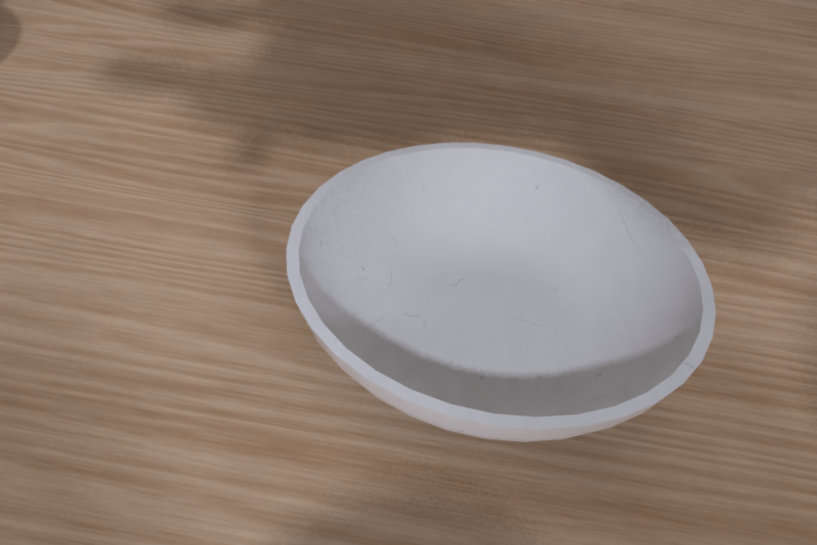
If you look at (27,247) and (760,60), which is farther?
(760,60)

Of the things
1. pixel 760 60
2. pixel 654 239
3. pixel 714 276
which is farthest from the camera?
pixel 760 60

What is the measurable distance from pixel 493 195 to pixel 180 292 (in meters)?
0.095

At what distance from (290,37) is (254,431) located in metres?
0.211

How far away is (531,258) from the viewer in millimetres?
227

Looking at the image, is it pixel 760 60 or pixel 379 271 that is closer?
pixel 379 271

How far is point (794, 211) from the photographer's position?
26.8cm

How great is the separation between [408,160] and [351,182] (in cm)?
2.0

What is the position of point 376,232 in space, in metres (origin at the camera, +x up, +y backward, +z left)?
(0.012, -0.219, 0.009)

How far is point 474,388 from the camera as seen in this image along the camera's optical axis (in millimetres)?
189

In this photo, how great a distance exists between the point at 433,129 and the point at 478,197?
0.065 meters

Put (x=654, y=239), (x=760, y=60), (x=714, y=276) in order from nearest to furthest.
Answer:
1. (x=654, y=239)
2. (x=714, y=276)
3. (x=760, y=60)

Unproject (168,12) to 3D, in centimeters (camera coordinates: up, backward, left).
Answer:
(11.7, -34.4, 10.8)

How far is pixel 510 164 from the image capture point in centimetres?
23.0

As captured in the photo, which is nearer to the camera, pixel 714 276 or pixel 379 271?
pixel 379 271

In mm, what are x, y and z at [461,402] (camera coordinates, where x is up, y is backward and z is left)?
(-31, -184, -13)

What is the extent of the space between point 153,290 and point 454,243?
0.284ft

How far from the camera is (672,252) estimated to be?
203mm

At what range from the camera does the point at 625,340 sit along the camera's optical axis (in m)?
0.200

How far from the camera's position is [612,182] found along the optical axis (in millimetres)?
221

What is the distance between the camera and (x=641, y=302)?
20.5 centimetres

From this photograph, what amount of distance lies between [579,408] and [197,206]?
0.436ft

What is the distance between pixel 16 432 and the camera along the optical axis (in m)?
0.172
